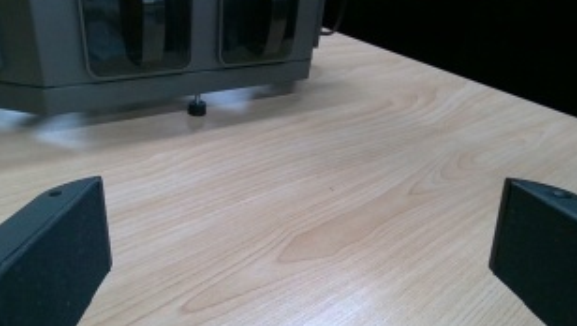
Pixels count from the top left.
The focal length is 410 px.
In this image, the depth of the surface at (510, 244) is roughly 3.7 in.
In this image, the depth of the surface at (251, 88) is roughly 17.1 in.
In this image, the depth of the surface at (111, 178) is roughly 9.9 in.
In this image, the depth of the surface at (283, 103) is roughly 16.1 in.
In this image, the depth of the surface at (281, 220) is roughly 9.4 in.
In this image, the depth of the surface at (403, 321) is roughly 7.4 in.
